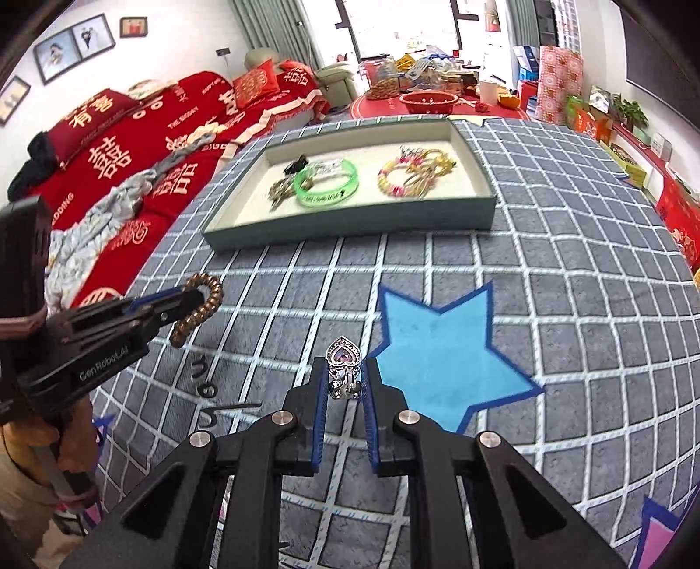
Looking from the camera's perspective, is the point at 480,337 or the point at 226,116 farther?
the point at 226,116

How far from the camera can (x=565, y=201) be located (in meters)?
0.202

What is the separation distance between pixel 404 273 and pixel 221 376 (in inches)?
6.38

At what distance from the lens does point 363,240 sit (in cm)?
23.3

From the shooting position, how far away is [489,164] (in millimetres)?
264

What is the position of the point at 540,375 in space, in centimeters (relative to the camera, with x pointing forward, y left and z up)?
(13.0, -12.3, -4.7)

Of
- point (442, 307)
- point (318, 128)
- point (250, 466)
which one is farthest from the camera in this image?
point (318, 128)

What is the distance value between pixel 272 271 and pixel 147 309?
0.401 feet

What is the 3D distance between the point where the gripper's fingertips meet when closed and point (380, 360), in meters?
0.044

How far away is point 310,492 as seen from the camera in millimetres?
127

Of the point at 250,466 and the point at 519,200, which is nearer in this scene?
the point at 250,466

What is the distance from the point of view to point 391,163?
0.924ft

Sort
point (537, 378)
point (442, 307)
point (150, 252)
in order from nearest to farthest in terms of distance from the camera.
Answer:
1. point (537, 378)
2. point (442, 307)
3. point (150, 252)

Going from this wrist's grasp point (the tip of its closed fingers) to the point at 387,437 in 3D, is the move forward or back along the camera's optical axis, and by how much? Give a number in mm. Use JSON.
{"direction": "back", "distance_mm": 59}

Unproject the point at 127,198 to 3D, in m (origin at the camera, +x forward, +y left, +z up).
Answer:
(0.770, 0.863, 0.405)

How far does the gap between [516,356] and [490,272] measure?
6.8cm

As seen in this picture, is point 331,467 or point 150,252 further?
point 150,252

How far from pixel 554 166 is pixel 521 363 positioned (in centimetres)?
29.2

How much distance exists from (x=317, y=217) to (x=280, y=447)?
0.191 meters

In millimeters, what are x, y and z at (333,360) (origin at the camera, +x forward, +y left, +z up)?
(129, 4, -30)

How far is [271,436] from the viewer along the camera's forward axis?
67 mm

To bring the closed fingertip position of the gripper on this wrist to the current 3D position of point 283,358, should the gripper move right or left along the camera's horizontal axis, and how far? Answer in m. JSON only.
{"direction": "left", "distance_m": 0.043}

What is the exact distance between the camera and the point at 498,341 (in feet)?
0.495

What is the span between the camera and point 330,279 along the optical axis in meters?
0.215

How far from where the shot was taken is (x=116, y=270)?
2.081 ft

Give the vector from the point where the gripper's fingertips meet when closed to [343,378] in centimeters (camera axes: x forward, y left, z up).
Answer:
(-0.5, 0.1, -0.1)

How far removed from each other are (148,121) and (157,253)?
1537mm
